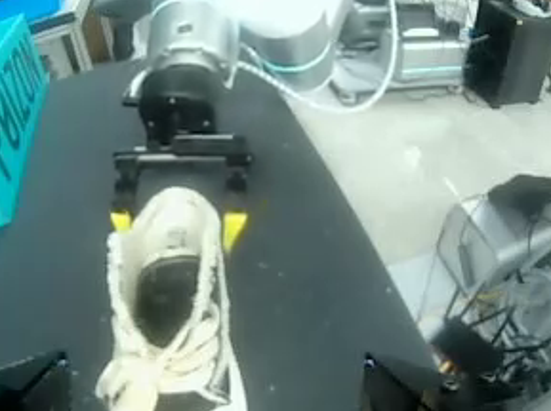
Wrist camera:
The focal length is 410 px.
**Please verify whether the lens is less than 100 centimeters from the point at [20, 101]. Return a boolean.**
true

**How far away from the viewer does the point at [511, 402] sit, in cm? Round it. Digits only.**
7

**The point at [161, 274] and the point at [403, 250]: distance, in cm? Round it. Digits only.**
114

